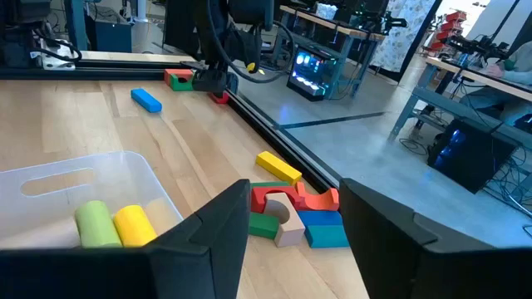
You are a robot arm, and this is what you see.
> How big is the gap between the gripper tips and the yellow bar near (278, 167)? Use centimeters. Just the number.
32.4
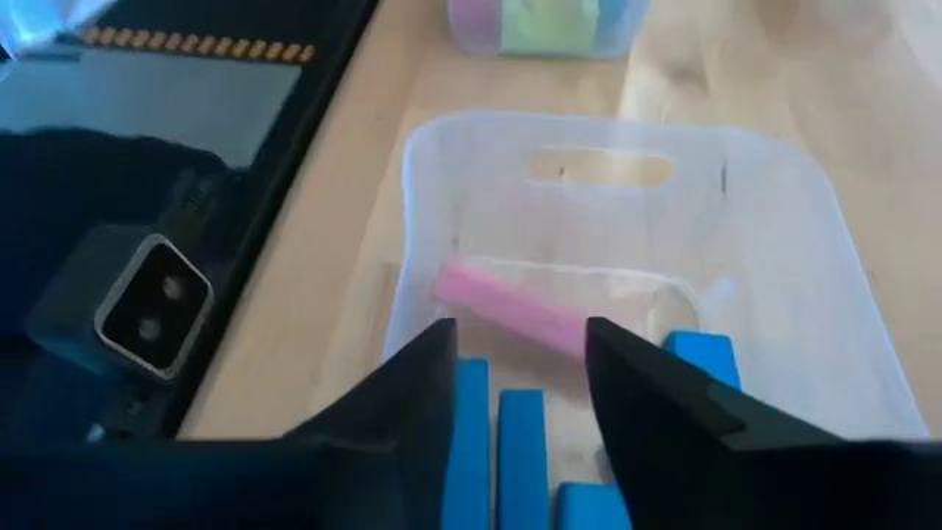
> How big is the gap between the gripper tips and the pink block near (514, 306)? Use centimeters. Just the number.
10.3
